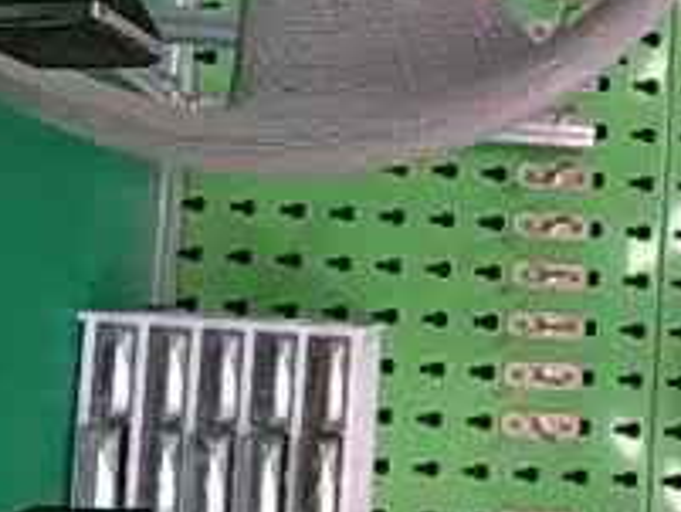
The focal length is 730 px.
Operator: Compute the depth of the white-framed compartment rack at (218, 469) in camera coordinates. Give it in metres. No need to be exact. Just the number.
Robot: 0.59
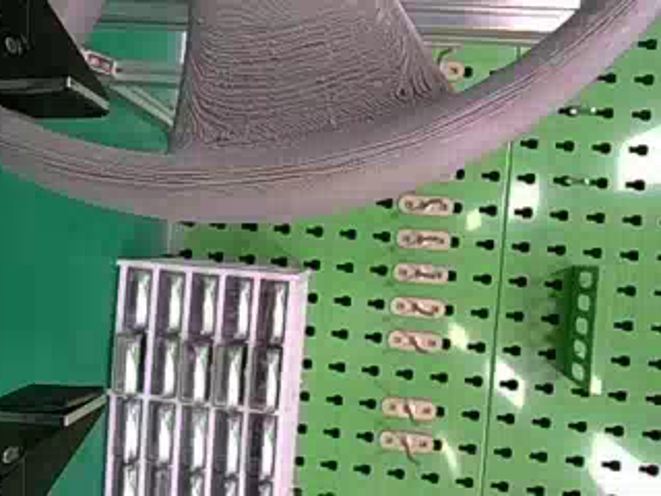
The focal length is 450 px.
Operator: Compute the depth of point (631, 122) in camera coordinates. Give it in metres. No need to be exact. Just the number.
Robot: 0.65
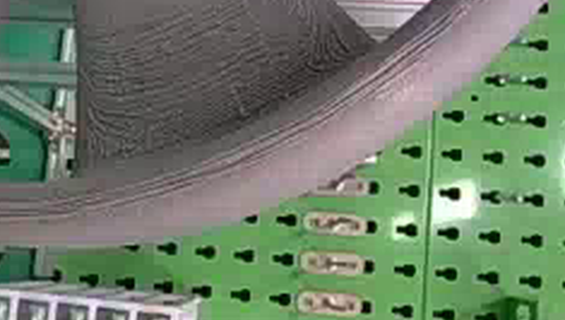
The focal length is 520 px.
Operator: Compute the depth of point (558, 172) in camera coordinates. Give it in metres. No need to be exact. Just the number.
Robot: 0.69
